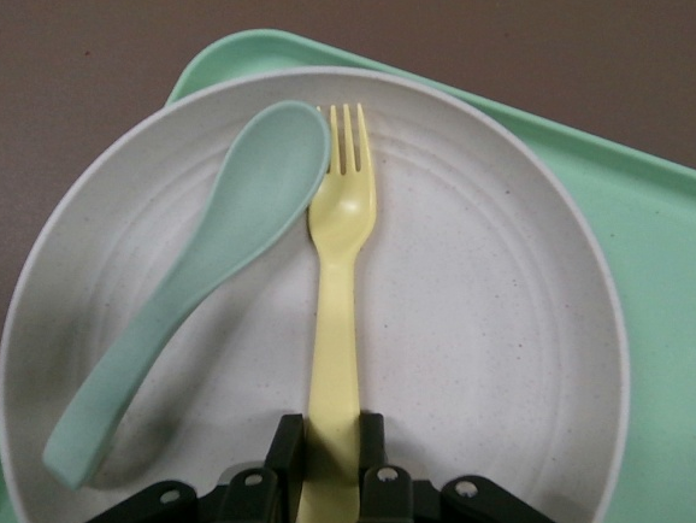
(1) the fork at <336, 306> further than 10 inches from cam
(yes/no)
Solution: no
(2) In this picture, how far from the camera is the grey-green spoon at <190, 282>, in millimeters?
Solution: roughly 157 millimeters
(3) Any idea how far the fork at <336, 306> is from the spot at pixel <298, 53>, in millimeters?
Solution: roughly 106 millimeters
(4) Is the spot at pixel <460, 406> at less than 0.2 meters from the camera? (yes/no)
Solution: yes
